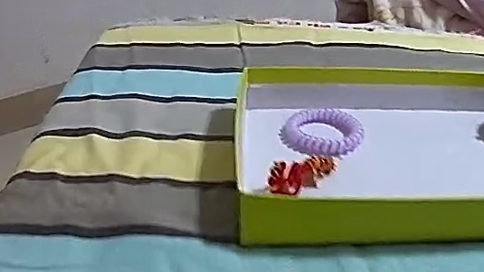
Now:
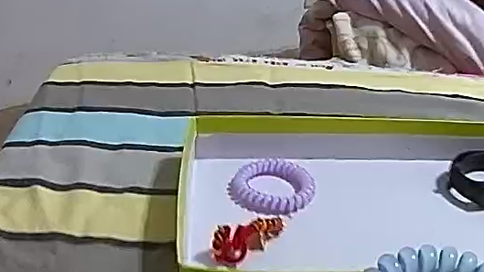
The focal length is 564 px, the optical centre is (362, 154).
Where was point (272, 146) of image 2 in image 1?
[321, 96]
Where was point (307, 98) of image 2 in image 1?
[352, 56]
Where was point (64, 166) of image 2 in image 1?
[118, 117]
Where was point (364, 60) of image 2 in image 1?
[402, 27]
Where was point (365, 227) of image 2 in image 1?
[412, 168]
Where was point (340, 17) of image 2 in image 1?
out of view
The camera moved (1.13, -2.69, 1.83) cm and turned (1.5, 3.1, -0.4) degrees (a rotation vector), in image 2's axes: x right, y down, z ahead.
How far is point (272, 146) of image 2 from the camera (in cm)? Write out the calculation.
Same point in image 1: (321, 96)
Lens distortion: small
Without the rotation = (321, 96) rotated by (-1.5, -3.1, 0.4) degrees = (291, 110)
Parallax in y = 110 - 146 = -36 px
Pixels from centre = 110 - 154 = -44 px
Depth = (focal length · move down - pixels from centre · move ahead) / parallax = (564 · (-2.69) - (-44) · 1.83) / (-36) = (-1517.16 - (-80.52)) / (-36) = -1436.64 / (-36) = 39.9 cm
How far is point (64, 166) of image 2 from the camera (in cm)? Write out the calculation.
Same point in image 1: (118, 117)
Lens distortion: too large to triangulate
Depth by eye ≈ 35.7 cm
